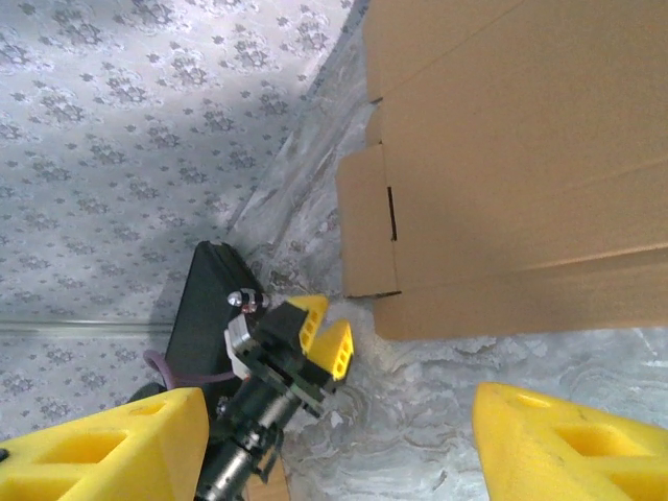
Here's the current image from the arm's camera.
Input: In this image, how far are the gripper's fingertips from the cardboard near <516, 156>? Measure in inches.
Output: ~11.9 in
